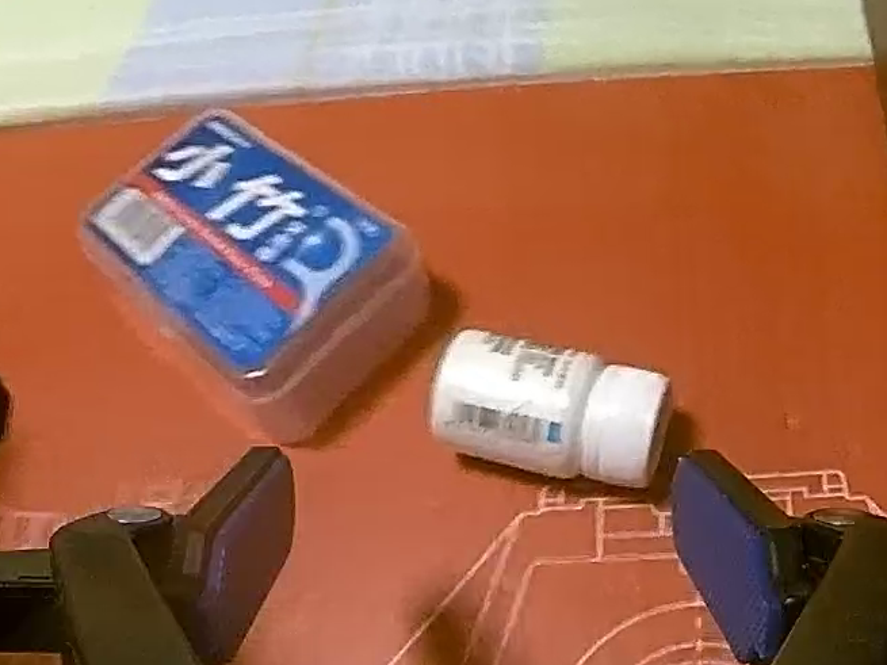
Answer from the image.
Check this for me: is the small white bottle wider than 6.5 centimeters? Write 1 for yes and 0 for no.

0

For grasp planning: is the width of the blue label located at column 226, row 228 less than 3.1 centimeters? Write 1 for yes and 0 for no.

0

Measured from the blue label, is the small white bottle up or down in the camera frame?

down

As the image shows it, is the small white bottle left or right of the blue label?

right

